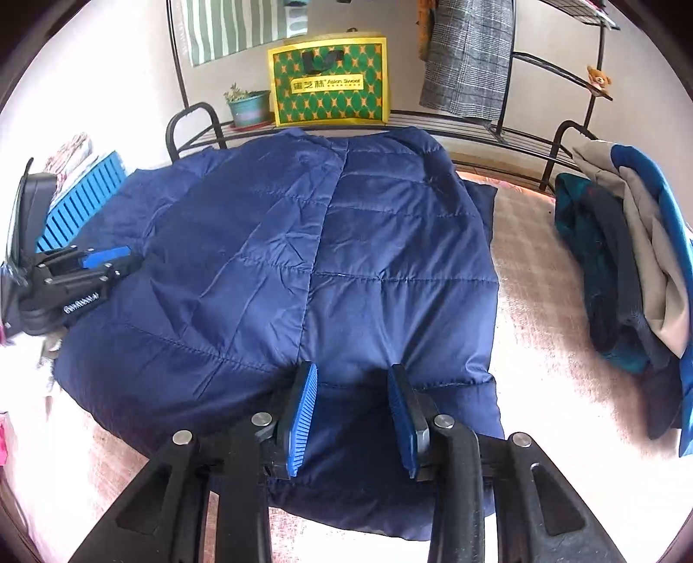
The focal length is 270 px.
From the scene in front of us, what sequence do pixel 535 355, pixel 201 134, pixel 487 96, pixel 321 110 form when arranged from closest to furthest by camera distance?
pixel 535 355, pixel 487 96, pixel 321 110, pixel 201 134

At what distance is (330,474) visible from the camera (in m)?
0.09

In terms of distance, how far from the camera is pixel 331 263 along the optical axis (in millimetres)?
146

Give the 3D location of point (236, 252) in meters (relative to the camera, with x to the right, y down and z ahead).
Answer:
(-0.069, -0.029, 0.152)

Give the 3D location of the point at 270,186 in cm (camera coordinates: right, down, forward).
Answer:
(-6.5, -9.3, 19.9)

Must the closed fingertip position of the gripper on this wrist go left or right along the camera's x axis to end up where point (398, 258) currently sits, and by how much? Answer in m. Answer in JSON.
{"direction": "right", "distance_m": 0.027}

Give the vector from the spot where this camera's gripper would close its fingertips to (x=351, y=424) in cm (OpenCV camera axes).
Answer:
(0.0, 1.6, -2.6)

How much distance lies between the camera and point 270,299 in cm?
13.1

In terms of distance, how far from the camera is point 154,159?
1220mm

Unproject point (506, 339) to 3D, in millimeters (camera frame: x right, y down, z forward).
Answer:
(97, 25, 141)

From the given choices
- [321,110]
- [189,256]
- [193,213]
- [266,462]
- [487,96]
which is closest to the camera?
[266,462]

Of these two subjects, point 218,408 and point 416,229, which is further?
point 416,229

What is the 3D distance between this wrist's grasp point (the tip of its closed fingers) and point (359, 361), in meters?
0.02

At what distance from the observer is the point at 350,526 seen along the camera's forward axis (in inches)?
3.08

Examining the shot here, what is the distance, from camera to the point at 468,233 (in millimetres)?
154

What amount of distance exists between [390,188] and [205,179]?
19.9 centimetres

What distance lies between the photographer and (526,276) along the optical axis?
0.563ft

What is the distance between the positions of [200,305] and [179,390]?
47mm

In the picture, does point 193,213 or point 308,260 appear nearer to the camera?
point 308,260

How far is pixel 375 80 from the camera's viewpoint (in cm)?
52.6

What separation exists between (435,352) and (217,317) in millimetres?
108

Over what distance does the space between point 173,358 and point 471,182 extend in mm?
264

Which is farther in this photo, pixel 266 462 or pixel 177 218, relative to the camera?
pixel 177 218

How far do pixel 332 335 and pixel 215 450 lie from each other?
0.07 m

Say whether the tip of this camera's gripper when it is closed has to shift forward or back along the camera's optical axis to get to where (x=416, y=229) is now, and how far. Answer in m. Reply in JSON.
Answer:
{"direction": "forward", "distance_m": 0.032}

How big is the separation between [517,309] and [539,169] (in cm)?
124.3

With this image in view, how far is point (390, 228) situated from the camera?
0.16 m
